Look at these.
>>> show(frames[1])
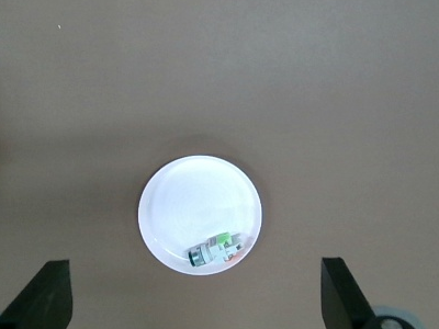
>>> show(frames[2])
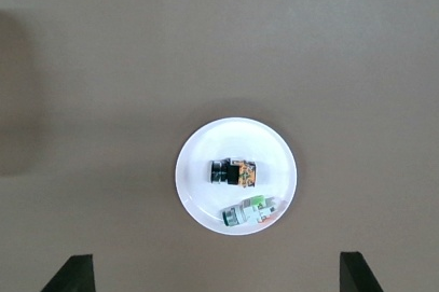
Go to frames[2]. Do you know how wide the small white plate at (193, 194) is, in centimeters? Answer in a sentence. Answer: The small white plate at (193, 194) is approximately 18.7 centimetres in width.
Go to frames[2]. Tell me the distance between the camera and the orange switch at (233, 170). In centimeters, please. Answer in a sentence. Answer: The orange switch at (233, 170) is at a depth of 62.4 centimetres.
